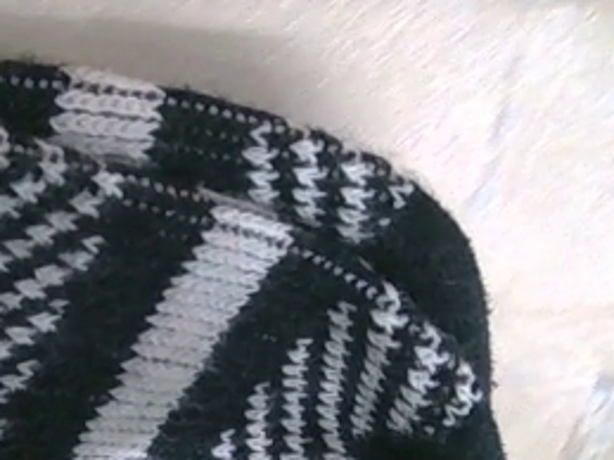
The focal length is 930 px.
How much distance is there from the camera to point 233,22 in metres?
0.106

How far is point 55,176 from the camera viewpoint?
0.081 m

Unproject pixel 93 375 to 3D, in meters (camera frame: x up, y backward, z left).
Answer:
(-0.015, -0.093, 0.022)

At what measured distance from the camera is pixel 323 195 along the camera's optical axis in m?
0.102

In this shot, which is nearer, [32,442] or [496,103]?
[32,442]

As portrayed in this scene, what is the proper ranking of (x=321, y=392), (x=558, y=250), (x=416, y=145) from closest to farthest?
(x=321, y=392) < (x=416, y=145) < (x=558, y=250)

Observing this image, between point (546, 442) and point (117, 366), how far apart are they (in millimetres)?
132

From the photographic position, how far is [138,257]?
0.089 meters

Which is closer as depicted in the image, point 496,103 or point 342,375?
point 342,375

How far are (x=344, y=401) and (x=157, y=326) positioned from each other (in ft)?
0.094

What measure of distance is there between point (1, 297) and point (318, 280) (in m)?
0.036

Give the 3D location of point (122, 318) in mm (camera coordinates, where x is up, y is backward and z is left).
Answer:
(-9, -92, 19)

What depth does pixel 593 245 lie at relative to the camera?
7.33 inches

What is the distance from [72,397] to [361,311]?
3.4 centimetres

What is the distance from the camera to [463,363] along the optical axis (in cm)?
11.6

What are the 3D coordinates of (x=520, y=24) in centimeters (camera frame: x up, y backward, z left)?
(2.9, -14.5, -3.0)

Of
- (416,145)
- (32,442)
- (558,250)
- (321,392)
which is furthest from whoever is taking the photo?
(558,250)

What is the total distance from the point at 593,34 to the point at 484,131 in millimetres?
27

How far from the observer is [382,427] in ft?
0.382

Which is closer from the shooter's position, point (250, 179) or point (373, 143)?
point (250, 179)

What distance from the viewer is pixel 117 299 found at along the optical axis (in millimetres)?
90

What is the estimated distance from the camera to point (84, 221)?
0.084 meters

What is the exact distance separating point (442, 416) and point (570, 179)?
0.069 meters
